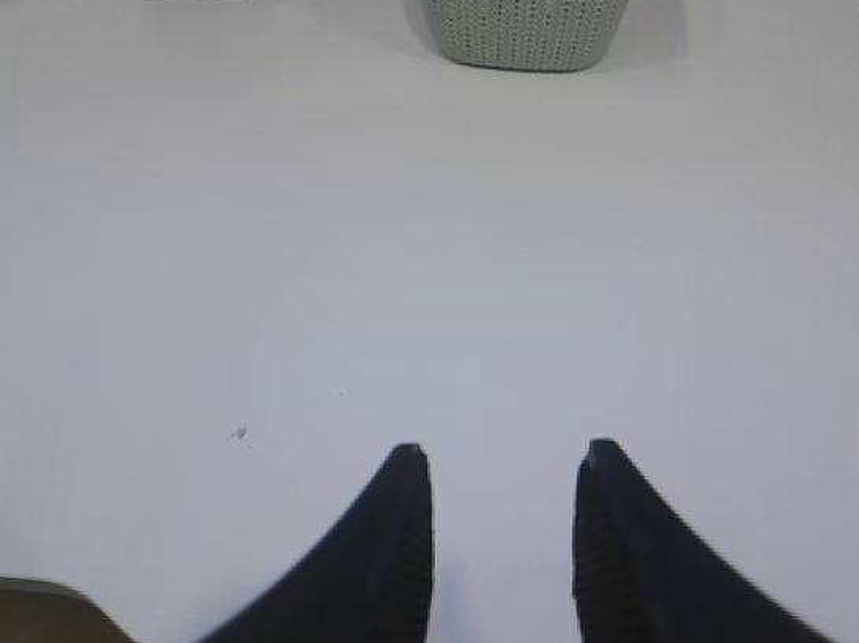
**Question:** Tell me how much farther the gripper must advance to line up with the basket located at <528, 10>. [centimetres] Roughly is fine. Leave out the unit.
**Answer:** 42

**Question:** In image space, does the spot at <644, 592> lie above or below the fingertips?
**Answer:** below

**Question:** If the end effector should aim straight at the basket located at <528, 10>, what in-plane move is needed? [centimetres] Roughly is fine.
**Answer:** right by 3, up by 4

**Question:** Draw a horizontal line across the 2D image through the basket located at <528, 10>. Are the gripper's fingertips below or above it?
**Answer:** below

